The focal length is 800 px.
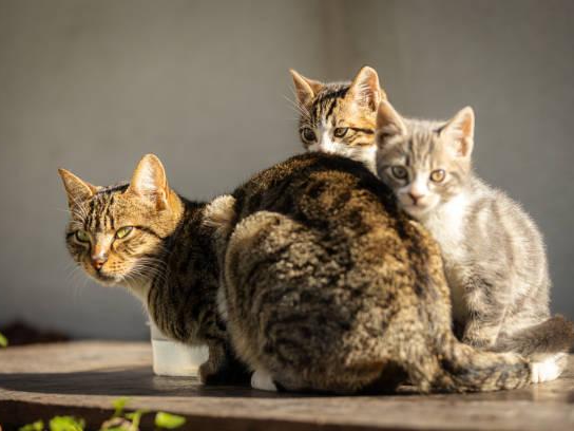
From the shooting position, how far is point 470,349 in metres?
2.60

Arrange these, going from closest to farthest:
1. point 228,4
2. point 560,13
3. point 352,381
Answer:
point 352,381 → point 560,13 → point 228,4

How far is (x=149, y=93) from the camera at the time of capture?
7248mm

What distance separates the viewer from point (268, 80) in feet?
23.1

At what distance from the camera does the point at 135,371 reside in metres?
4.20

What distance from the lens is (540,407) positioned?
7.65 feet

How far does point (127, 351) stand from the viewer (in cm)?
580

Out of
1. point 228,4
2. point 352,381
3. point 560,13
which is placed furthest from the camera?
point 228,4

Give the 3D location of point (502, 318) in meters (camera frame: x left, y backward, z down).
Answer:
(-0.74, -2.73, 0.35)

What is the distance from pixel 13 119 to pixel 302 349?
5.91m

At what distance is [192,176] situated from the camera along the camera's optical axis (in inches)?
280

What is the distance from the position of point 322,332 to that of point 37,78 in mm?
5812

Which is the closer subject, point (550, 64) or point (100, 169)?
point (550, 64)

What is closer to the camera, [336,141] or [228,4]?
[336,141]

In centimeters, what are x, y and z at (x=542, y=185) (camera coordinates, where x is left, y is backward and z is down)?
(-184, -571, -22)

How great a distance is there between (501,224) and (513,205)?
267 millimetres

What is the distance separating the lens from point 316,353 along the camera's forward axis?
2585 millimetres

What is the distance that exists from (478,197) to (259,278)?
848 millimetres

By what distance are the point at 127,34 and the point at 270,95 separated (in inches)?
57.1

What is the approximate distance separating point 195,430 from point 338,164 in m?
1.14

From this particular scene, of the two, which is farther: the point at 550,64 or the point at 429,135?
the point at 550,64

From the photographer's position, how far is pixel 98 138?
24.2ft

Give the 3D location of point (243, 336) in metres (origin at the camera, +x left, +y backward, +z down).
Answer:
(0.16, -2.89, 0.44)
